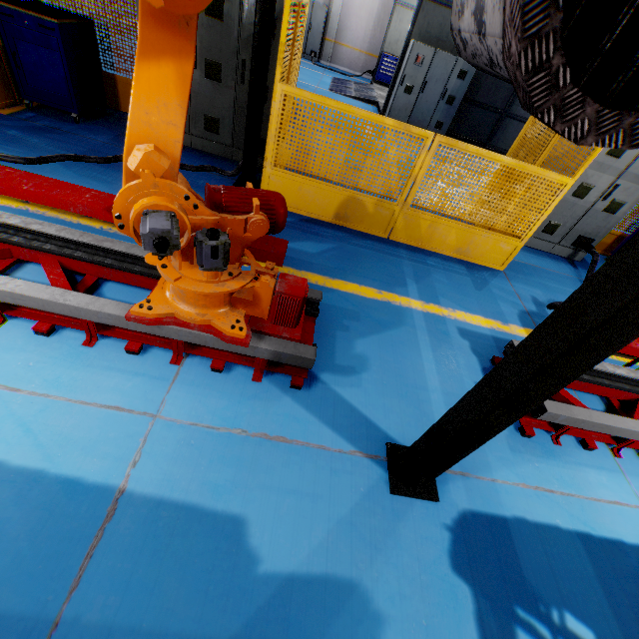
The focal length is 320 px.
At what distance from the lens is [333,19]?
1642 cm

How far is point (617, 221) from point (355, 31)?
17.7 metres

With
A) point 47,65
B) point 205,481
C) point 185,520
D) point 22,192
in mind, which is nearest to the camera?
point 185,520

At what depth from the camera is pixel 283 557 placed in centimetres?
184

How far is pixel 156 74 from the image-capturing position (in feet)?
5.31

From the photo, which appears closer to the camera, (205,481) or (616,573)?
(205,481)

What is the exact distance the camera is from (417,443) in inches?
86.5

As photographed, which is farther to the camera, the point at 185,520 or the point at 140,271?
the point at 140,271

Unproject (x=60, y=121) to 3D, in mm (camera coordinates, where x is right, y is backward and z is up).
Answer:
(-3975, -4902, 3041)

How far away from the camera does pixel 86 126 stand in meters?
5.01

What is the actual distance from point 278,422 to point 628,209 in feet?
23.3

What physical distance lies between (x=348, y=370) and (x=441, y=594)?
1.62 meters

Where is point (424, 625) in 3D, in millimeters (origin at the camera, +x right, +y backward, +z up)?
(589, -1786, -1711)

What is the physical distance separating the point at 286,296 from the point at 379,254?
2.61 metres

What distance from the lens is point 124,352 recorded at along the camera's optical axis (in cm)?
248

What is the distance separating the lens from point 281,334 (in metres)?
2.49

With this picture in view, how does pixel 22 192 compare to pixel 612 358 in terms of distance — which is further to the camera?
pixel 612 358

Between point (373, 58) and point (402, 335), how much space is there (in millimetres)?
20342

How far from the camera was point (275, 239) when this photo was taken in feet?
9.83

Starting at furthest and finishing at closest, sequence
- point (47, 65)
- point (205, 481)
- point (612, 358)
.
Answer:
point (47, 65)
point (612, 358)
point (205, 481)

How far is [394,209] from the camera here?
15.2ft

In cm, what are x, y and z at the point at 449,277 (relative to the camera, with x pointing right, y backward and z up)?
(188, -461, 61)

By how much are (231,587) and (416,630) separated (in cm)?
105
